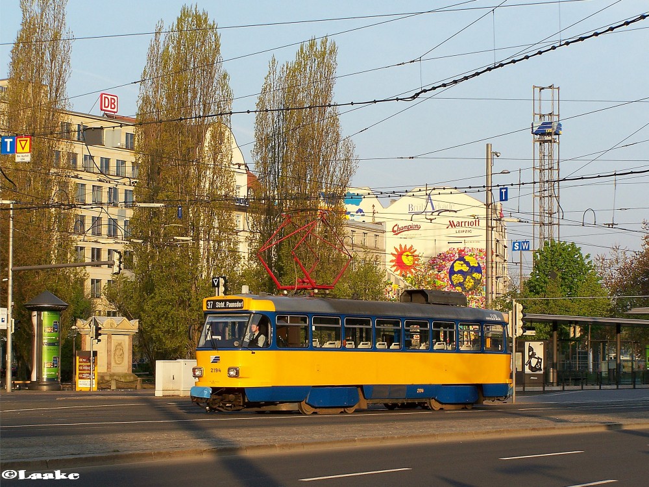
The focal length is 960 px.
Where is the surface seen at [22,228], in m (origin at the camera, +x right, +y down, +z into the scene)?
(-14.39, -0.70, 45.62)

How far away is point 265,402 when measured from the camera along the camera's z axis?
22.8 metres

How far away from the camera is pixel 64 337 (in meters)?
52.2

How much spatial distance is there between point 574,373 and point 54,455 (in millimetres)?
37272

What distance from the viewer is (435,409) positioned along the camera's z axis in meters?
26.8

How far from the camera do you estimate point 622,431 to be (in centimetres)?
1978

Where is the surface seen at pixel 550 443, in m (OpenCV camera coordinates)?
(3.89, 3.45, 16.50)

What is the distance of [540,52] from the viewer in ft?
61.4

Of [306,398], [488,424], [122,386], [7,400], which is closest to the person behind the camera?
[488,424]

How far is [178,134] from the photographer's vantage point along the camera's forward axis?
47.5 metres

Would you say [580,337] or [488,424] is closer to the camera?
[488,424]

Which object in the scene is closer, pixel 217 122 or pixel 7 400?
pixel 7 400

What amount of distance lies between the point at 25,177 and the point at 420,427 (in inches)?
1260

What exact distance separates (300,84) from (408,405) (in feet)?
88.2

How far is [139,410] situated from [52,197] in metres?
23.8

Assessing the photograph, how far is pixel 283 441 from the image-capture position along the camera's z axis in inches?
568

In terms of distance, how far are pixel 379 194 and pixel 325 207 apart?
57.8 feet

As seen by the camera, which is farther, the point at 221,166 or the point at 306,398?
the point at 221,166

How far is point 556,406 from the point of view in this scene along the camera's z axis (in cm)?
2864

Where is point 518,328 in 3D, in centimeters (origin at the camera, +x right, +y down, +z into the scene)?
(588, 257, 2908)

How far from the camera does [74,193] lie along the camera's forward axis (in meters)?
47.4

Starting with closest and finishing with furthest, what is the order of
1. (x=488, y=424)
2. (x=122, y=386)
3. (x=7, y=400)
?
(x=488, y=424)
(x=7, y=400)
(x=122, y=386)

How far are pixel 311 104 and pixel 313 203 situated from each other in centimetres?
545
